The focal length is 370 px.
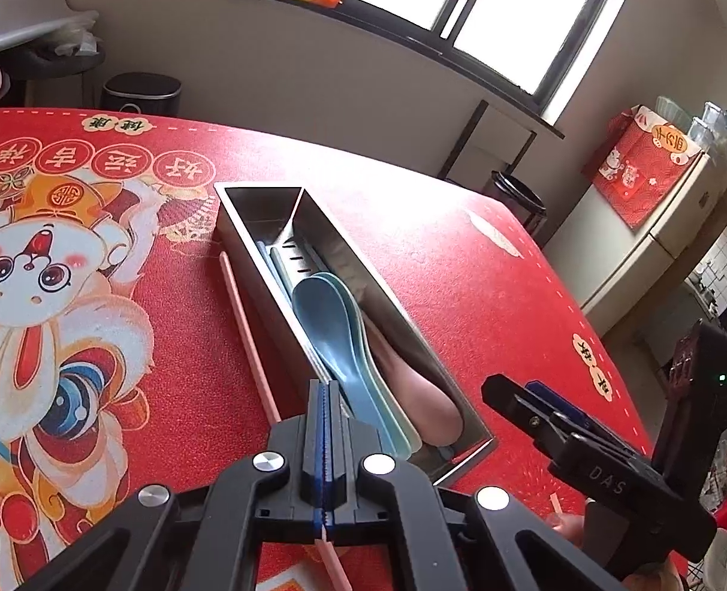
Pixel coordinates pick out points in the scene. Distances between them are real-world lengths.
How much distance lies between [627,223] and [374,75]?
4.305ft

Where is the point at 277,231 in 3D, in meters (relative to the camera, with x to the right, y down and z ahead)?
(-0.081, -0.062, 0.344)

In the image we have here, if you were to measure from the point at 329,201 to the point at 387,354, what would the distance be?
0.742 ft

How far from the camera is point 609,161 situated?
1.486m

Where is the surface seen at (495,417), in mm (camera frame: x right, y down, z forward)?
(119, 107, 301)

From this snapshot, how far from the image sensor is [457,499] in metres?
0.078

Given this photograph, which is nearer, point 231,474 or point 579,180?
point 231,474

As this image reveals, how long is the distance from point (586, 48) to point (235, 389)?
199.4cm

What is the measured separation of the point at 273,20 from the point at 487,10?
881 millimetres

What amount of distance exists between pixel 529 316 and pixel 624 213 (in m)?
1.480

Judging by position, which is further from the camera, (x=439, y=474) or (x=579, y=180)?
(x=579, y=180)

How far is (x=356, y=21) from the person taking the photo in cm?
94.2

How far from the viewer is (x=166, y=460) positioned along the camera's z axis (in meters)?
0.167

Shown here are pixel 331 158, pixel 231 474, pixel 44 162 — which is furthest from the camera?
pixel 331 158

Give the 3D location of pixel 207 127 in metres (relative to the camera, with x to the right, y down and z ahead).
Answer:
(-0.210, -0.234, 0.439)

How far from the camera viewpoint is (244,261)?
10.53 inches

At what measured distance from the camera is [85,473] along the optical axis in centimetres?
13.7

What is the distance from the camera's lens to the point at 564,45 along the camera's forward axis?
4.195 ft

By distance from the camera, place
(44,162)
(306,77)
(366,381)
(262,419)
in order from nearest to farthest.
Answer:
(262,419), (366,381), (44,162), (306,77)

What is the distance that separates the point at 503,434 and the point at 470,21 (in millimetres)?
1518

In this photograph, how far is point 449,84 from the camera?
47.72 inches

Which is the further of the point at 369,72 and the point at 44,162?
the point at 369,72

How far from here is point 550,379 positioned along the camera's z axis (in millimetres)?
381
